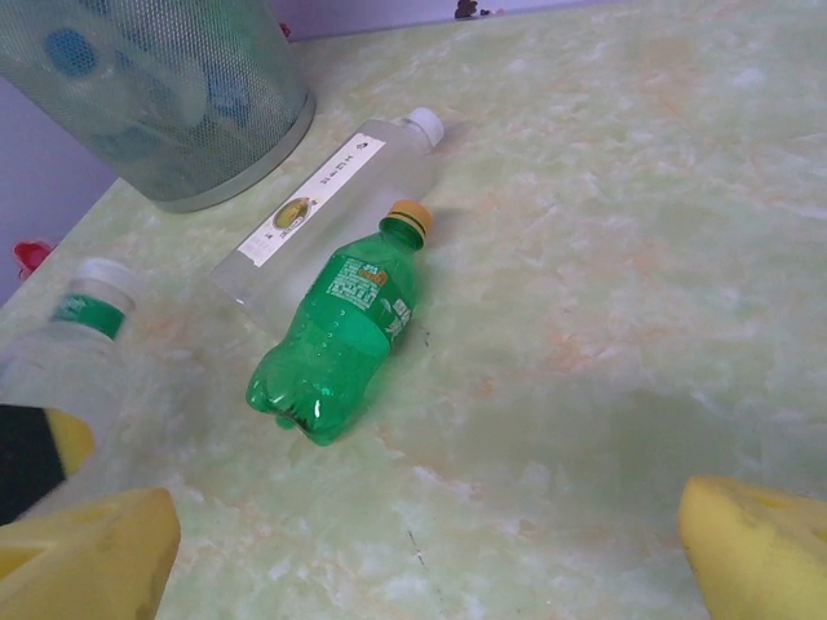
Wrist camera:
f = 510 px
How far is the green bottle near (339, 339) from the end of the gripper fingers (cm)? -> 19 centimetres
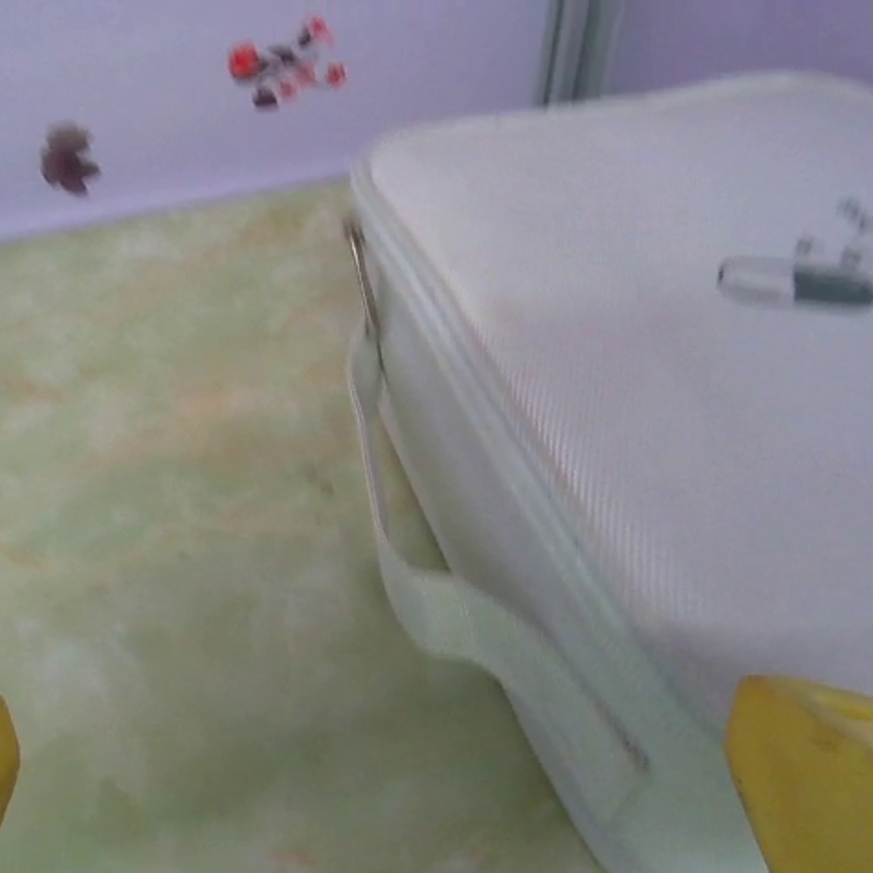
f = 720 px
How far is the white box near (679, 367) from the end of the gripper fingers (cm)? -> 12 centimetres
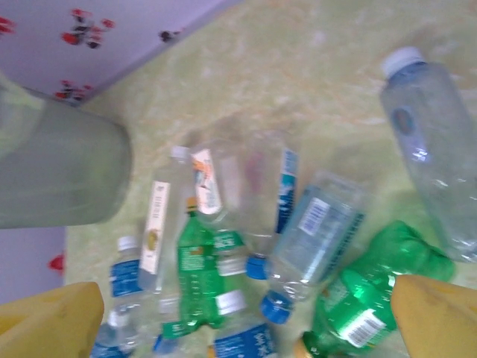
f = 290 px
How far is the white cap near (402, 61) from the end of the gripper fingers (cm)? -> 25 centimetres
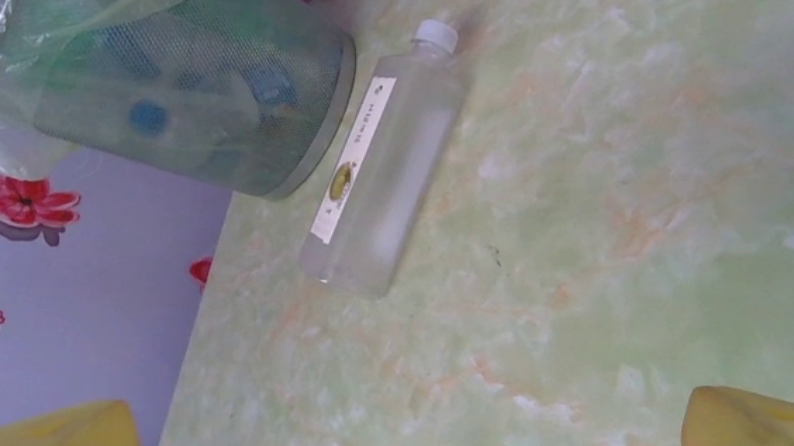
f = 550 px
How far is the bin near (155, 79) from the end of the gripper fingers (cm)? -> 45 centimetres
